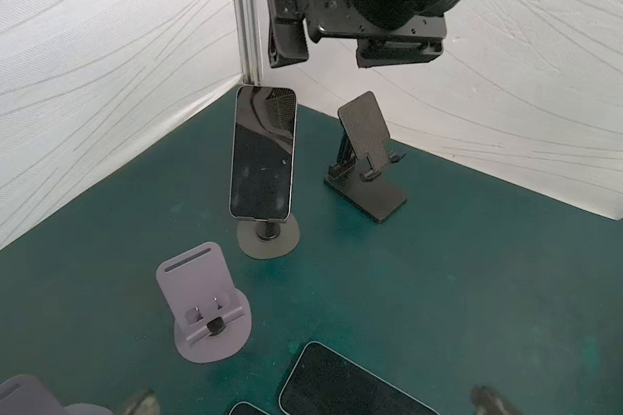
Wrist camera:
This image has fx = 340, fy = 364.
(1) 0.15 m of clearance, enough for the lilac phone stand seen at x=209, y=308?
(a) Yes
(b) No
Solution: (a) Yes
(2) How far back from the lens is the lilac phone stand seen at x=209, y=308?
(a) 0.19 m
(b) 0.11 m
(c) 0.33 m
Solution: (c) 0.33 m
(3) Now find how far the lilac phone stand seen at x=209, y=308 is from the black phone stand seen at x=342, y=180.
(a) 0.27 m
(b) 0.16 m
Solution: (a) 0.27 m
